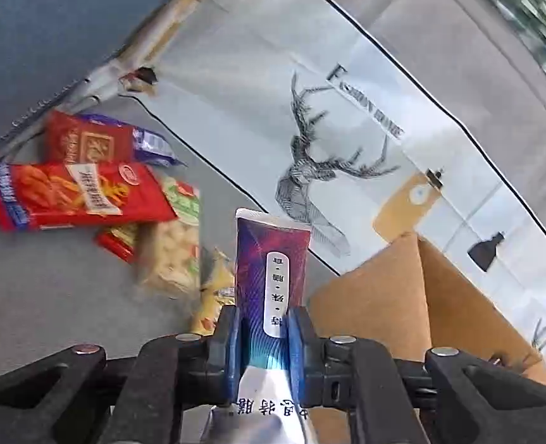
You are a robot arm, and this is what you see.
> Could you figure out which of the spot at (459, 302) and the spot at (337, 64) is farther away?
the spot at (337, 64)
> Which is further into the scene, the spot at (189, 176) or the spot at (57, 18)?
the spot at (189, 176)
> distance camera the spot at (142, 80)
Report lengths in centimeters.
51.2 cm
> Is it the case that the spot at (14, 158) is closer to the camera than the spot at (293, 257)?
no
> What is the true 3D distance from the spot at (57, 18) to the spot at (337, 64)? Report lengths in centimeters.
41.9 cm
